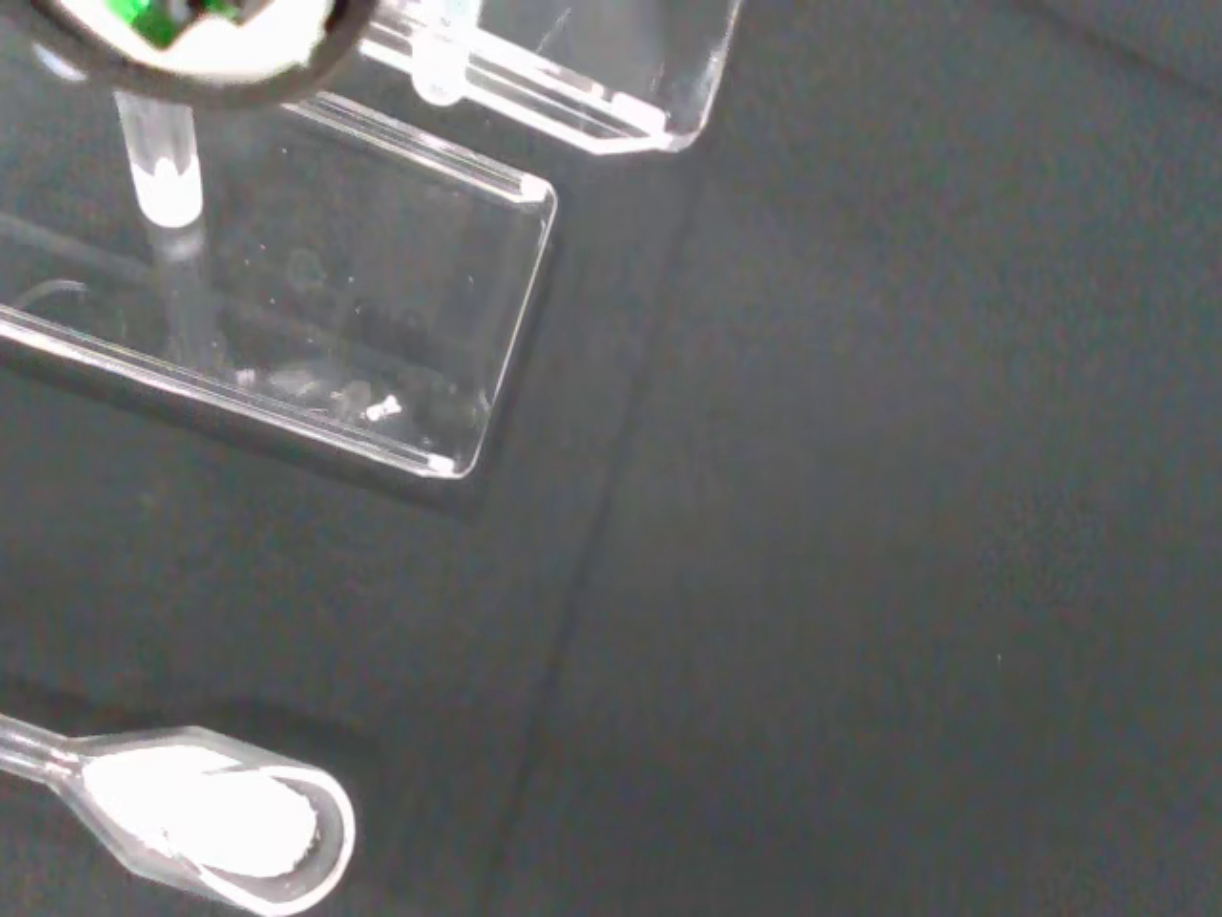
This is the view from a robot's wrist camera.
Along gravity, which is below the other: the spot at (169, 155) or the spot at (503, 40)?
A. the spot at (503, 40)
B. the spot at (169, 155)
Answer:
B
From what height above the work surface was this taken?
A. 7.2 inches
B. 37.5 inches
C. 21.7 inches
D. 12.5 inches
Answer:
D
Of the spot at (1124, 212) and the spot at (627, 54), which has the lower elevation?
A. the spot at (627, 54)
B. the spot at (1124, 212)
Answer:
B
